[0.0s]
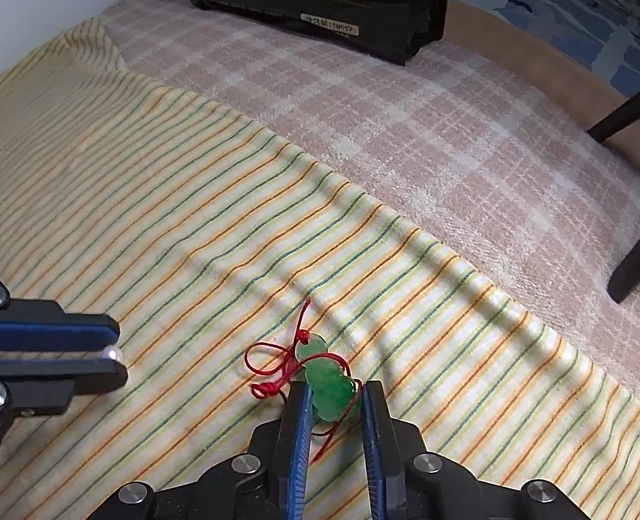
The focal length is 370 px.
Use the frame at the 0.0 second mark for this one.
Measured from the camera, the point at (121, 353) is 132 mm away.
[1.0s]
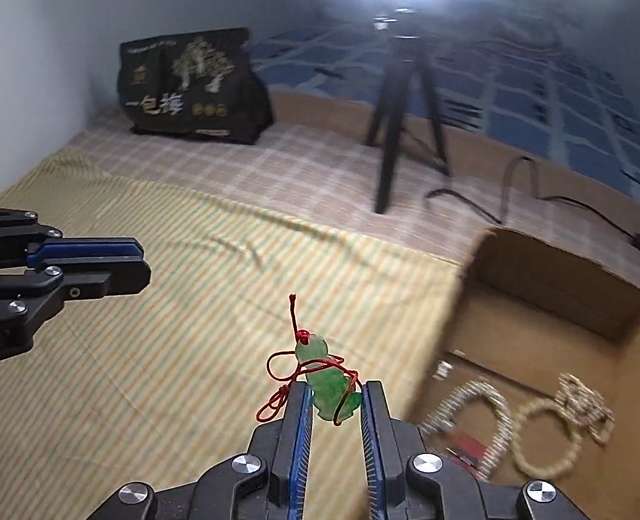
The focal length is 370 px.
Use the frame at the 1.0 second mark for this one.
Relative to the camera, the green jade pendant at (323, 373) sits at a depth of 118 mm.
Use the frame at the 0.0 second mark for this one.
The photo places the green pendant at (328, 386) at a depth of 117 mm.
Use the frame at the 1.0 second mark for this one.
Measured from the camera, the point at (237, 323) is 283 mm away.
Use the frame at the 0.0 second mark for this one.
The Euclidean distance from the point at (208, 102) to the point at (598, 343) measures 239 mm.
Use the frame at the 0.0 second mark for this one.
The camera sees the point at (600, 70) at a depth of 274 mm.
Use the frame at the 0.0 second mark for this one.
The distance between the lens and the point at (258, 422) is 120 mm.
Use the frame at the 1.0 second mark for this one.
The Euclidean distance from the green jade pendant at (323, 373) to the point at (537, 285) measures 228 mm.
